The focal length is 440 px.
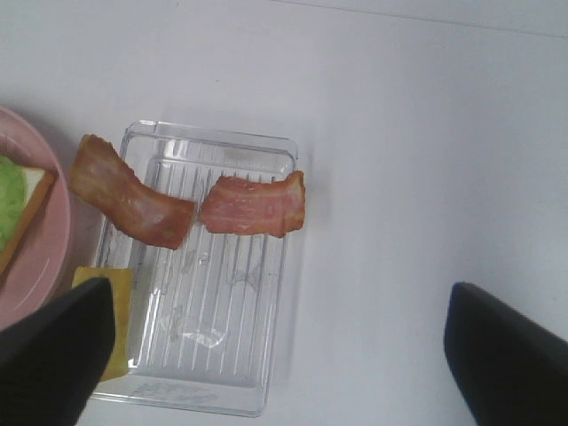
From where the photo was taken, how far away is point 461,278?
0.369m

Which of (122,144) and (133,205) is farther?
(122,144)

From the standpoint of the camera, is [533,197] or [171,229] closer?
[171,229]

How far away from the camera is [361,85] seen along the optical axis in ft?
1.306

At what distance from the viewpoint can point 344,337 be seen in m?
0.356

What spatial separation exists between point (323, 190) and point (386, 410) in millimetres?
180

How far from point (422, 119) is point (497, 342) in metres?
0.321

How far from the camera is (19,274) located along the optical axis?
352 mm

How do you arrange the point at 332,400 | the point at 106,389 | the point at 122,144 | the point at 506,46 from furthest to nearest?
the point at 506,46
the point at 122,144
the point at 332,400
the point at 106,389

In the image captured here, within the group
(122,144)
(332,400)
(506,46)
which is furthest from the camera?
(506,46)

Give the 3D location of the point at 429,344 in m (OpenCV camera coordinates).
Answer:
(0.116, 0.119, 0.358)

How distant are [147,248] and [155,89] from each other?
13.9cm

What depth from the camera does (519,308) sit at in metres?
0.367

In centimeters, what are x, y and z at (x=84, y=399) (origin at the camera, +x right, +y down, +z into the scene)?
(-4.6, 4.7, 10.4)

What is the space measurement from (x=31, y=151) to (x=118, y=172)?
0.099m

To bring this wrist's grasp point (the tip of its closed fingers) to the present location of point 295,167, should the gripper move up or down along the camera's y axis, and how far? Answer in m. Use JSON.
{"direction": "up", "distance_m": 0.056}

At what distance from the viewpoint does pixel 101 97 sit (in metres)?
0.386

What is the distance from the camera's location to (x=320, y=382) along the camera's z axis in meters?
0.349

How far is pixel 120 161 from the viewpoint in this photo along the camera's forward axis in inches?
12.63

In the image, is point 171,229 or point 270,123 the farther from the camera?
point 270,123

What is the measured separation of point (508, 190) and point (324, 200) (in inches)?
6.26

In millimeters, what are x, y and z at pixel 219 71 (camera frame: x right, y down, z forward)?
(-57, -111, 395)

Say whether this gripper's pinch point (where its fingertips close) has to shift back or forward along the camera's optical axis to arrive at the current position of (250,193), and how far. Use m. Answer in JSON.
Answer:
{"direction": "forward", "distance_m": 0.247}

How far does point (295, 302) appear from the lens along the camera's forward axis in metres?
0.360

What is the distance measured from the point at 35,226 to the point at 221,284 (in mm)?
156

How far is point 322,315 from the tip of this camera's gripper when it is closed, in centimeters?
24.9

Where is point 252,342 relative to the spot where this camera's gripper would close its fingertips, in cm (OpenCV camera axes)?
(-2.5, 8.4, 23.3)
